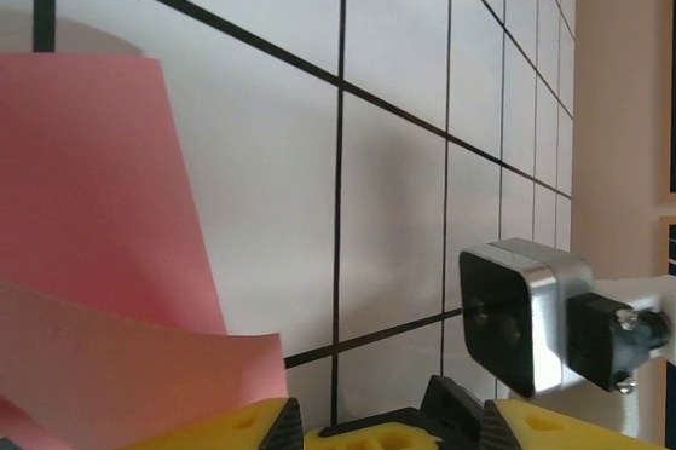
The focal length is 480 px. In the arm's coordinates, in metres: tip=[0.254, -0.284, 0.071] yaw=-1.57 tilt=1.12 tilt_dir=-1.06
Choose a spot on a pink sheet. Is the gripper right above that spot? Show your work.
Pink sheet: pixel (97, 243)
Where the gripper would land: (183, 376)
Error right in the picture ≈ -0.022 m
Error up in the picture ≈ 0.034 m
Picture right, in the arm's axes = (cos(yaw), sin(yaw)) = (cos(-1.57), sin(-1.57)) = (0.001, -1.000)
Picture up, in the arm's axes = (-sin(yaw), cos(yaw)) = (1.000, 0.001)
Move = error right * picture right + error up * picture up = -0.022 * (0.001, -1.000) + 0.034 * (1.000, 0.001) = (0.034, 0.022) m
New position = tip + move = (0.254, -0.284) + (0.034, 0.022) = (0.288, -0.262) m
Length of the move = sqrt(0.034^2 + 0.022^2) = 0.040 m
Lined up (within 0.02 m)? 0.040 >= 0.02, so no
